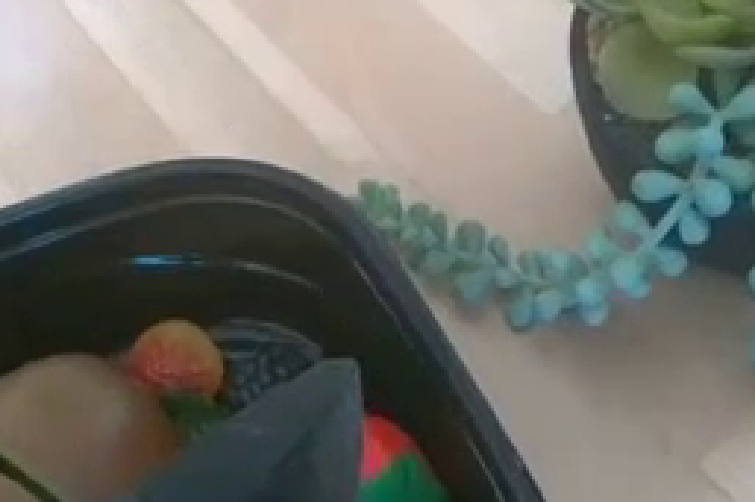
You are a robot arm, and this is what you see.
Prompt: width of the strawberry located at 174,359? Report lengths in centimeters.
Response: Approximately 2.2 centimeters.

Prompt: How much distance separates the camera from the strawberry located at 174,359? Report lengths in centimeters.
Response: Maybe 22.7 centimeters.

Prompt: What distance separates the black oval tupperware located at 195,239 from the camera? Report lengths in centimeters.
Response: The black oval tupperware located at 195,239 sits about 23.5 centimeters away.

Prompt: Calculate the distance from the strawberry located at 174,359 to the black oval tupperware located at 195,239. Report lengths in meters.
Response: Somewhere around 0.030 meters.

